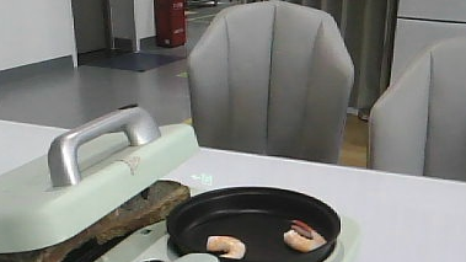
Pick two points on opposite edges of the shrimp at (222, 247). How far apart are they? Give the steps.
Real span: about 3.5 cm
Opposite edges: (207, 247), (245, 247)
Span in the image = 245 - 207 = 38 px
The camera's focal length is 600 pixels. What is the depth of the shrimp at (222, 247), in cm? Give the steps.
Depth = focal length * real span / span in the image = 600 * 3.5 / 38 = 55.3 cm
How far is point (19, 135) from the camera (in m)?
1.042
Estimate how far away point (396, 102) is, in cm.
130.6
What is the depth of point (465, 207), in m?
0.827
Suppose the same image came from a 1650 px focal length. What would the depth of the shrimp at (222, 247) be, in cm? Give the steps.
Depth = focal length * real span / span in the image = 1650 * 3.5 / 38 = 152.0 cm
